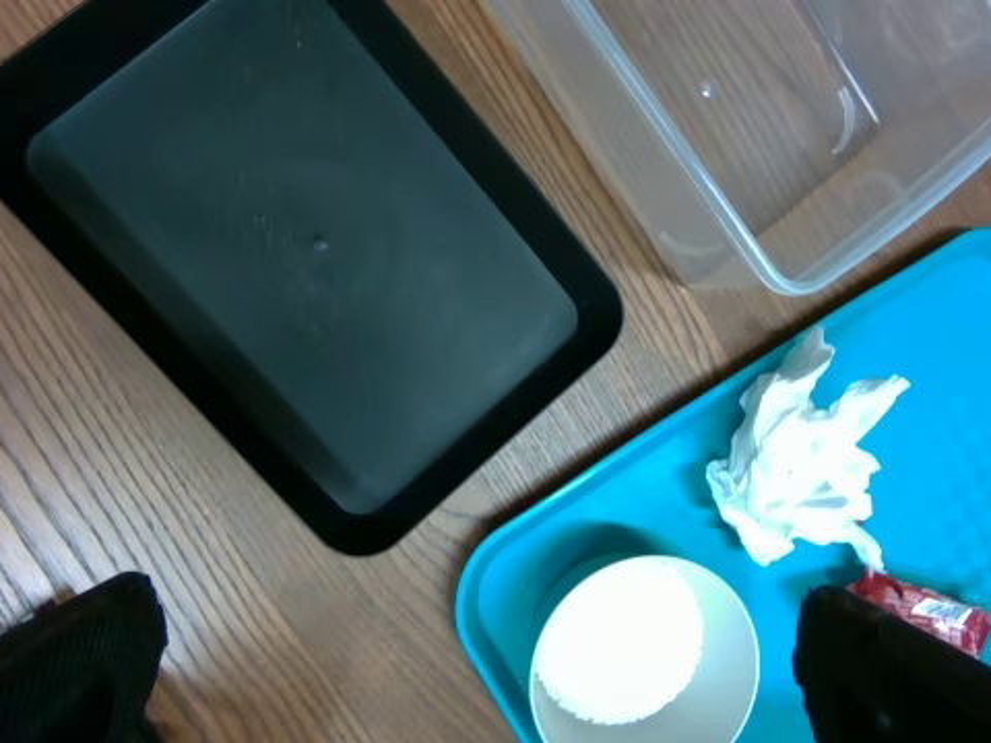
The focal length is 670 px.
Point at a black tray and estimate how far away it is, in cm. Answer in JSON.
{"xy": [275, 195], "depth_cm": 34.0}
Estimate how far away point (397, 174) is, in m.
0.349
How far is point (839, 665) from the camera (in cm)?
8.5
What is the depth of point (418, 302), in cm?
35.3
